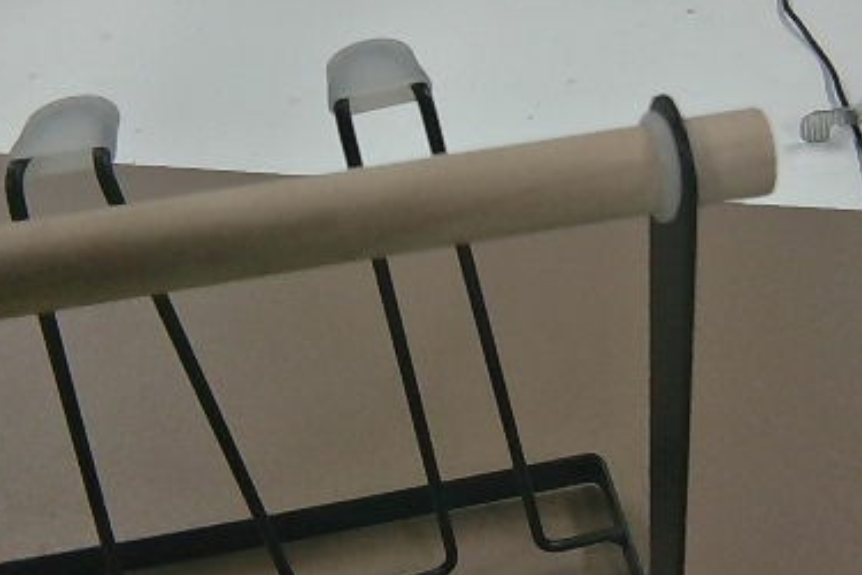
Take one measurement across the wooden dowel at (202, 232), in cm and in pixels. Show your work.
True size ≈ 1.3 cm
Opposite edges: (196, 195), (211, 283)
Size in the image = √((211 − 196)² + (283 − 195)²) = 89 px
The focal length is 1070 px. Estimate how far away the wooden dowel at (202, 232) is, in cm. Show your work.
Depth = focal length × true size ÷ size in the image = 1070 × 1.3 ÷ 89 = 15.6 cm
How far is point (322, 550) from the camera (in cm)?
31.3
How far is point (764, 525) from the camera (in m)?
0.310
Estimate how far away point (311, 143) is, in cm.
64.1
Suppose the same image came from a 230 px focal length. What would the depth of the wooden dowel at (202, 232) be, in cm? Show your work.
Depth = focal length × true size ÷ size in the image = 230 × 1.3 ÷ 89 = 3.4 cm
